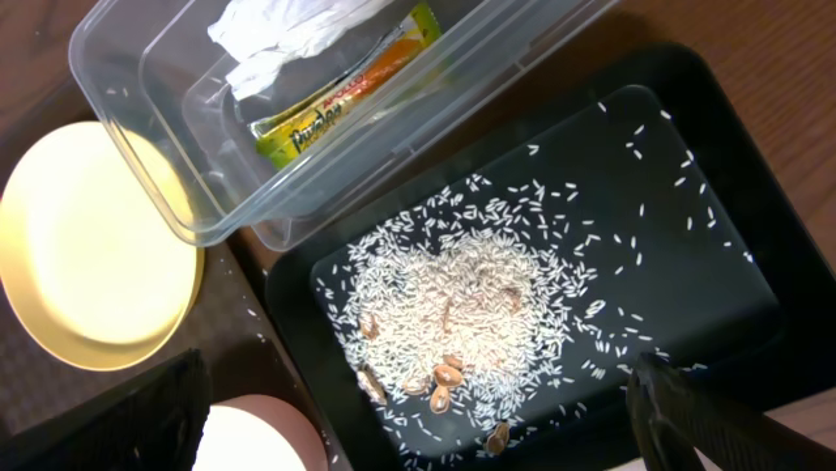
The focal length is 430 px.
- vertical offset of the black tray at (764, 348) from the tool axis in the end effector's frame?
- In the gripper's own frame, the vertical correction needed to align with the black tray at (764, 348) is 3.3 inches down.
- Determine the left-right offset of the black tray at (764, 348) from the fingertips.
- 7.6 inches right to line up with the black tray.
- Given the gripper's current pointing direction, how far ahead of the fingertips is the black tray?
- Around 4.5 inches forward.
